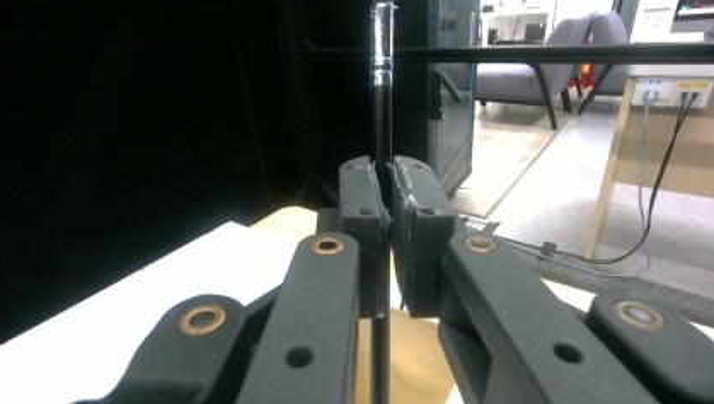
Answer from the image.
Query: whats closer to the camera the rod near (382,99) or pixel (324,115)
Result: rod near (382,99)
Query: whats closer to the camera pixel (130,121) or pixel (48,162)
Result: pixel (48,162)
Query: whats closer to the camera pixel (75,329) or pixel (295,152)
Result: pixel (75,329)
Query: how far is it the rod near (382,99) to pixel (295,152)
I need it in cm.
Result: 152.5
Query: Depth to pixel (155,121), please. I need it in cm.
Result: 108.4
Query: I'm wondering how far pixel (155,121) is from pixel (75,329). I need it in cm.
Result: 88.5
